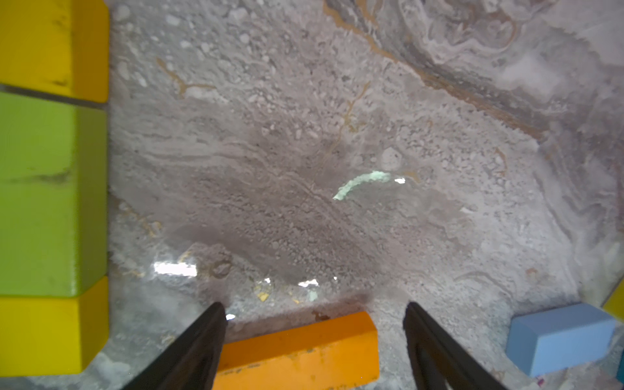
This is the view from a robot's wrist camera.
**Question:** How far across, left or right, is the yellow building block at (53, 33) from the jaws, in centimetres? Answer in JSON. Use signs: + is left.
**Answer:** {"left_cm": 7.1}

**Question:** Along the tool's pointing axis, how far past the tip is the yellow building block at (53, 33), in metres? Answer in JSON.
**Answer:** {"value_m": 0.007}

